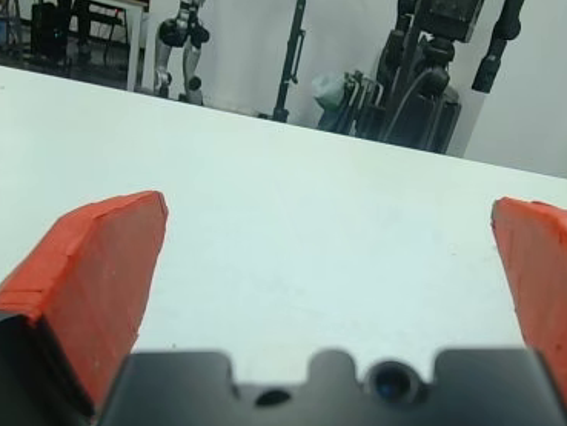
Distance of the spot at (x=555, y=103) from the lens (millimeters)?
2636mm.
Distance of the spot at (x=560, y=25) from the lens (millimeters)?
2504mm.
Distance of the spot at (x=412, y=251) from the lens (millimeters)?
348mm.
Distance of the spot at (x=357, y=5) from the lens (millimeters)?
2733mm.
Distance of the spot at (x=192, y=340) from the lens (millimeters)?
204mm.
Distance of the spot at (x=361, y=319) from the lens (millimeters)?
246mm.
